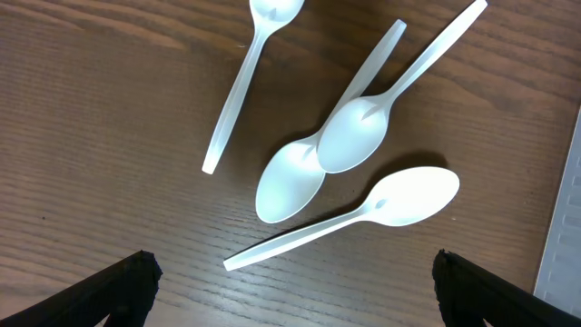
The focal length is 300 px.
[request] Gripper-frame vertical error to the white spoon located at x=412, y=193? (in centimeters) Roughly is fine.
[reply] down 3
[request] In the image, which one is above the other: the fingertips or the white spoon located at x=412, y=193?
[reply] the white spoon located at x=412, y=193
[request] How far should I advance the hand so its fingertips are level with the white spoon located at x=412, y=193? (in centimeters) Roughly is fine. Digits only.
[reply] 10
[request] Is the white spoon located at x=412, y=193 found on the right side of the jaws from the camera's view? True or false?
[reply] true
